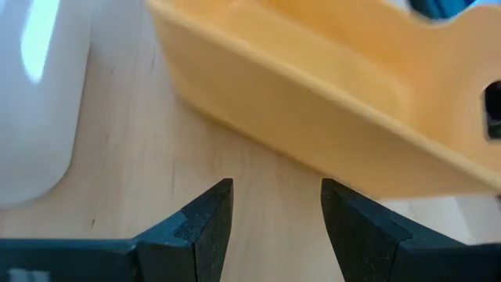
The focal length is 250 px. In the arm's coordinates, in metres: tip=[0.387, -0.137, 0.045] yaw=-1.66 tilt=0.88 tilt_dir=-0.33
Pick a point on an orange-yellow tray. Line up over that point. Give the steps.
Orange-yellow tray: at (328, 102)
Spot straight below the gripper: (249, 212)
Offset right in the picture ≈ 0.008 m
Offset up in the picture ≈ 0.022 m
Picture right, in the arm's axes = (cos(yaw), sin(yaw)) = (cos(-1.66), sin(-1.66)) = (-0.089, -0.996)
Picture up, in the arm's axes = (-sin(yaw), cos(yaw)) = (0.996, -0.089)
Move = offset right × picture right + offset up × picture up = 0.008 × (-0.089, -0.996) + 0.022 × (0.996, -0.089) = (0.021, -0.010) m
New position = tip + move = (0.387, -0.137) + (0.021, -0.010) = (0.408, -0.147) m
Length of the move = √(0.021² + (-0.010)²) = 0.023 m
Lined up already (within 0.02 m)? 0.023 ≥ 0.02, so no
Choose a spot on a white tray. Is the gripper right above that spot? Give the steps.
White tray: at (34, 86)
Spot straight below the gripper: (249, 212)
Offset right in the picture ≈ -0.127 m
Offset up in the picture ≈ 0.061 m
Picture right, in the arm's axes = (cos(yaw), sin(yaw)) = (cos(-1.66), sin(-1.66)) = (-0.089, -0.996)
Picture up, in the arm's axes = (-sin(yaw), cos(yaw)) = (0.996, -0.089)
Move = offset right × picture right + offset up × picture up = -0.127 × (-0.089, -0.996) + 0.061 × (0.996, -0.089) = (0.072, 0.121) m
New position = tip + move = (0.387, -0.137) + (0.072, 0.121) = (0.459, -0.016) m
Length of the move = √(0.072² + 0.121²) = 0.141 m
Lined up (within 0.02 m)? 0.141 ≥ 0.02, so no
